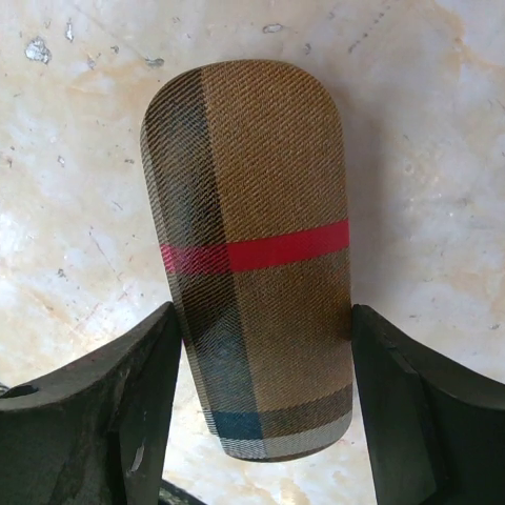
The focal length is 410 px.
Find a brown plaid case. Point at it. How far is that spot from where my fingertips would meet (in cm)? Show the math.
Where the fingertips would meet: pixel (272, 312), depth ≈ 14.9 cm
Brown plaid case: pixel (242, 144), depth ≈ 11.2 cm
Forward = object depth − fingertip depth = 11.2 − 14.9 = -3.7 cm
Right of the fingertips ≈ -0.7 cm
Down from the fingertips ≈ -5.0 cm
Distance = √(forward² + right² + down²) = √((-3.7)² + (-0.7)² + (-5.0)²) = 6.3 cm
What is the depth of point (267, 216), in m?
0.118
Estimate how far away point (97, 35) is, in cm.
14.1
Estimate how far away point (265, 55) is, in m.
0.138
